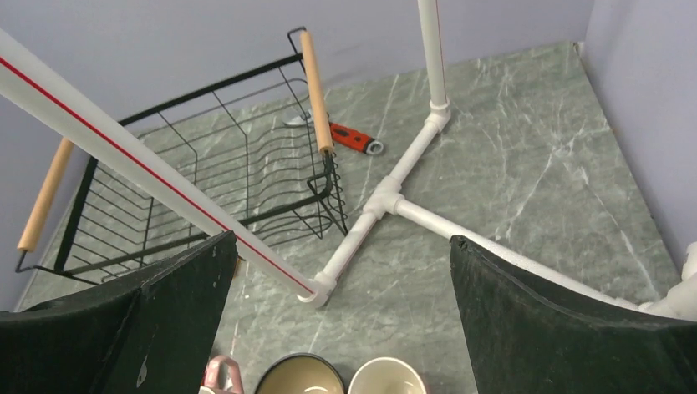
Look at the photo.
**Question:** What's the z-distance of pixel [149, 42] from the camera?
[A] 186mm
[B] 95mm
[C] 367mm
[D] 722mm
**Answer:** D

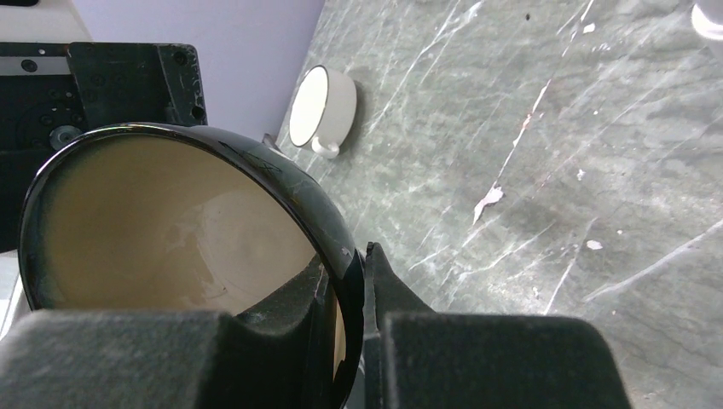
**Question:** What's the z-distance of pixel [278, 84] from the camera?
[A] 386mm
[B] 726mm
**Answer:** B

